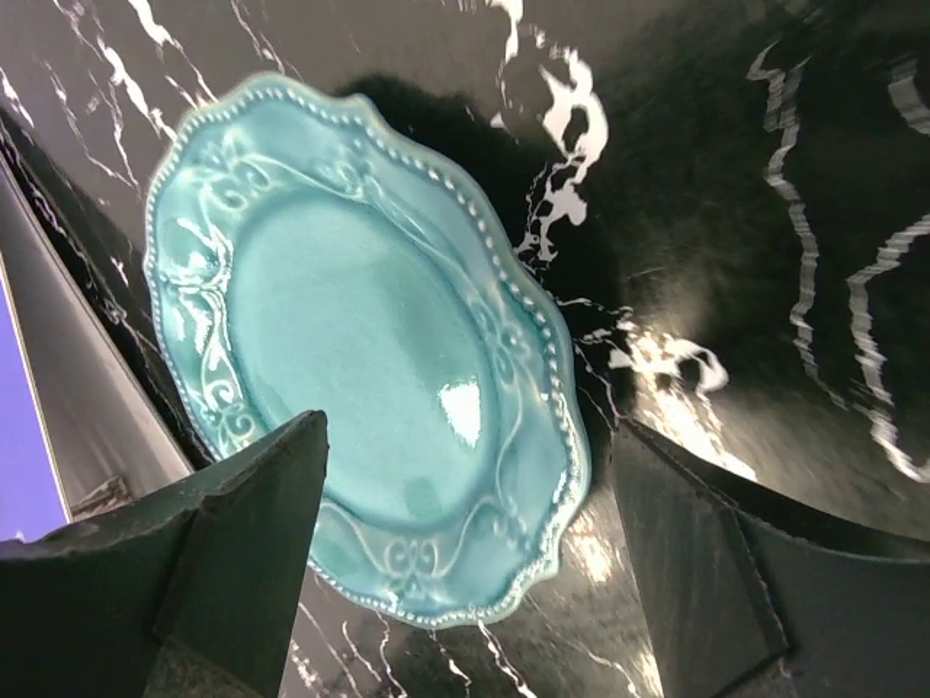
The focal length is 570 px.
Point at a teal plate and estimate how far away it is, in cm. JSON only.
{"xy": [334, 272], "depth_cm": 20.0}
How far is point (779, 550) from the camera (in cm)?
6.8
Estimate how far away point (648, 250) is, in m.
0.147
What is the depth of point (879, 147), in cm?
11.4
